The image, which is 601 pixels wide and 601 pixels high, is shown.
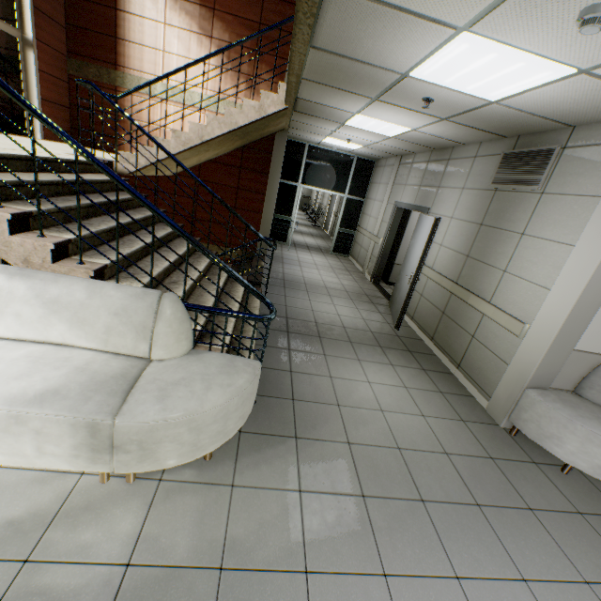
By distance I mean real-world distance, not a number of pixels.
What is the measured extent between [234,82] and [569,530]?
30.0 ft

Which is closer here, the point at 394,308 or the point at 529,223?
the point at 529,223

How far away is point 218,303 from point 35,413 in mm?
2495

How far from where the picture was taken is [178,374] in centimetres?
218

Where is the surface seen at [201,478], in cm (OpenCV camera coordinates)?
(-72, 129, 217)

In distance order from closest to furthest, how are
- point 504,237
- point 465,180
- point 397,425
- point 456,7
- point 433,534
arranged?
point 456,7
point 433,534
point 397,425
point 504,237
point 465,180

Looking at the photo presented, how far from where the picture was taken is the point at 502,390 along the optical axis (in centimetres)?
357

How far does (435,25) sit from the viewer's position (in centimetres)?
209

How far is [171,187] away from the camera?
7.78 m

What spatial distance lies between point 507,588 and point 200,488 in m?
2.11

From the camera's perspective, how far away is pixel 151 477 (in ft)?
6.89

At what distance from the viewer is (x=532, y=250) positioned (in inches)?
139

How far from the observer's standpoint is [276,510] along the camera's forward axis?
2.08 meters

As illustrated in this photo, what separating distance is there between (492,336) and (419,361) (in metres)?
1.08

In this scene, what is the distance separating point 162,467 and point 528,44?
3783 millimetres

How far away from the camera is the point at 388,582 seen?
5.99ft

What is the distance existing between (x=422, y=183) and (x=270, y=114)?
11.4 feet

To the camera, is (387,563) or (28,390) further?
(387,563)

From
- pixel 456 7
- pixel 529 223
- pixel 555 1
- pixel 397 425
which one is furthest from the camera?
pixel 529 223

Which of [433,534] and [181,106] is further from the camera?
[181,106]

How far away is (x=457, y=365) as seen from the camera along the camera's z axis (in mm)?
4430

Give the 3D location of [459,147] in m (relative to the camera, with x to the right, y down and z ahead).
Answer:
(2.83, -2.71, 5.34)

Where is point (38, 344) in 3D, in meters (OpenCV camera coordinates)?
(-1.90, 0.32, 2.18)
